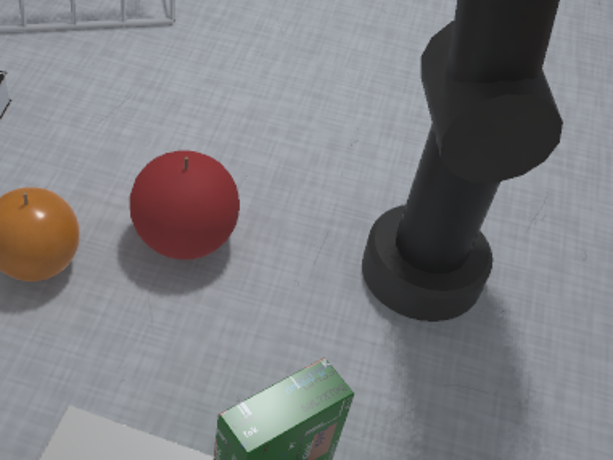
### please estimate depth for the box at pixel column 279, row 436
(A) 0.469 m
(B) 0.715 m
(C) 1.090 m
A

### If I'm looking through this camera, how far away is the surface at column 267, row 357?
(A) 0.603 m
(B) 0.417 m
A

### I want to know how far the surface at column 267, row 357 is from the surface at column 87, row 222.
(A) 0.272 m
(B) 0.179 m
B

